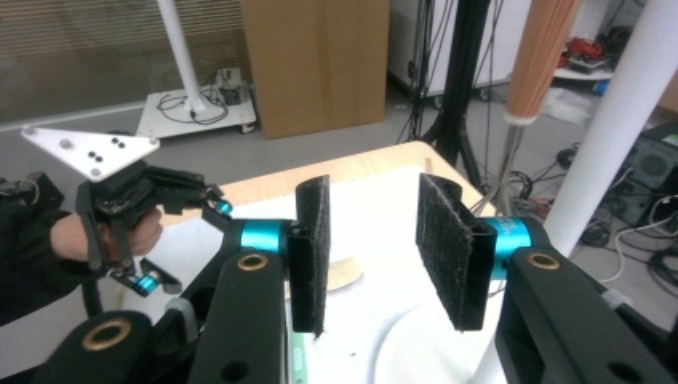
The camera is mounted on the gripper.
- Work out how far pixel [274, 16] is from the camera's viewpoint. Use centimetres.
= 164.3
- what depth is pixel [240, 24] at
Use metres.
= 2.244
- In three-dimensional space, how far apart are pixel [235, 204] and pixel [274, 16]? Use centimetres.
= 133.4
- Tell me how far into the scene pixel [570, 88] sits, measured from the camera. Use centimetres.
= 237.2
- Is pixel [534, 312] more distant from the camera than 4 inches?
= Nope
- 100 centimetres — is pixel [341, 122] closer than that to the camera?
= Nope
